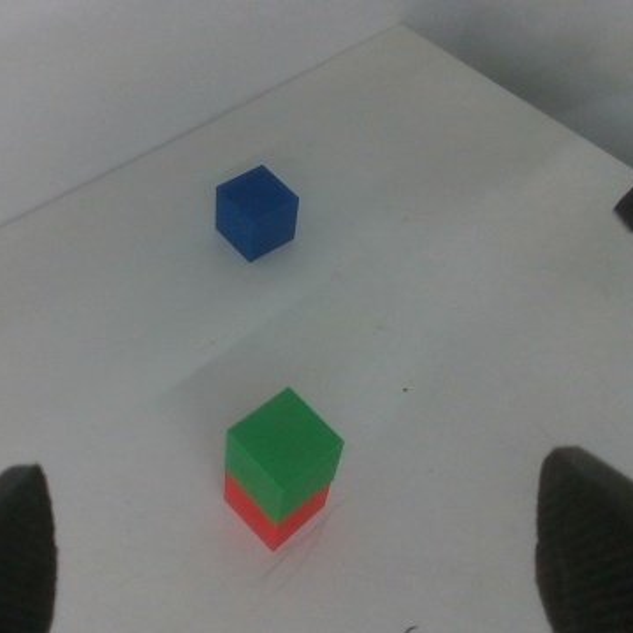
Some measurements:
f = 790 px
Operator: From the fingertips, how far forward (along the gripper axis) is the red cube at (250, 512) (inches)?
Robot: 14 in
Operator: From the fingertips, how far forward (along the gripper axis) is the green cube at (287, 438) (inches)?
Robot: 13 in
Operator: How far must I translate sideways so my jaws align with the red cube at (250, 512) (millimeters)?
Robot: Left: 20 mm
